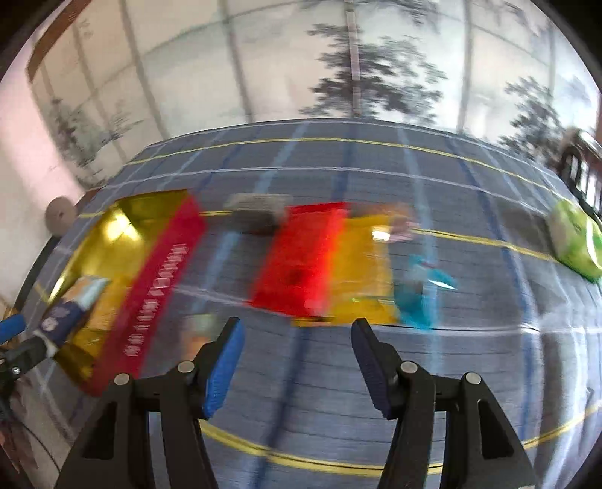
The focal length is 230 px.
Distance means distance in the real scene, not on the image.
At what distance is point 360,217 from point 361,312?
0.293 feet

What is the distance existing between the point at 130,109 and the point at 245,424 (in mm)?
1497

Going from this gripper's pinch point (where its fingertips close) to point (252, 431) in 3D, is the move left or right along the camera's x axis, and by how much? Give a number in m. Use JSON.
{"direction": "left", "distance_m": 0.032}

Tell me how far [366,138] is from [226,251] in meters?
0.326

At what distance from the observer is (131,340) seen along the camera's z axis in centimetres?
15.1

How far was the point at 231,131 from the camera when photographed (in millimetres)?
489

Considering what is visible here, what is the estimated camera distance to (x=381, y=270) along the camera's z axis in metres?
0.168

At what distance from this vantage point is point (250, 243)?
235mm

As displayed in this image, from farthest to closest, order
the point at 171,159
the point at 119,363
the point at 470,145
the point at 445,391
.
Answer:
1. the point at 171,159
2. the point at 470,145
3. the point at 119,363
4. the point at 445,391

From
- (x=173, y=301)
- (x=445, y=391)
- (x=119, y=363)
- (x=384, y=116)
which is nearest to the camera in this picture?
(x=445, y=391)

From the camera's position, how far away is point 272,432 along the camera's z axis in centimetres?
12.5

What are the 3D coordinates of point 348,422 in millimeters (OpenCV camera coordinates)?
(34, 108, 123)

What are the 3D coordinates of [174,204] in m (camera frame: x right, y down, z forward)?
(-0.154, -0.070, 0.257)

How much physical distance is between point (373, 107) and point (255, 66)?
0.523 meters

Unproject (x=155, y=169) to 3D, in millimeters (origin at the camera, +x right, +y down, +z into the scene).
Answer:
(-325, -208, 430)

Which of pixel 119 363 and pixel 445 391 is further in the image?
pixel 119 363

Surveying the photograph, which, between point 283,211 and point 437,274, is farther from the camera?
point 283,211

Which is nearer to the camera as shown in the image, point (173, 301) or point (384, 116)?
point (173, 301)

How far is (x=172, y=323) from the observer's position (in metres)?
0.188

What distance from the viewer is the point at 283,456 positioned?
0.369 ft

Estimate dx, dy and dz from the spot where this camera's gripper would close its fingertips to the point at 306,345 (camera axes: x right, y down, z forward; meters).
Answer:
(0.006, 0.027, 0.034)

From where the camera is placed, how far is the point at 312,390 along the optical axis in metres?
0.141

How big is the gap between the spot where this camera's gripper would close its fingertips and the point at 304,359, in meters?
0.045

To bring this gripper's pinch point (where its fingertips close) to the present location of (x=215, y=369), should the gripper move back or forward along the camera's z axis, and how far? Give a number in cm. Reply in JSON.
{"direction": "back", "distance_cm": 5.5}

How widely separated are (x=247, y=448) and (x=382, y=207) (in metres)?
0.237

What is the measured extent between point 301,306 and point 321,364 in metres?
0.045

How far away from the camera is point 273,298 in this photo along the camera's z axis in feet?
0.581
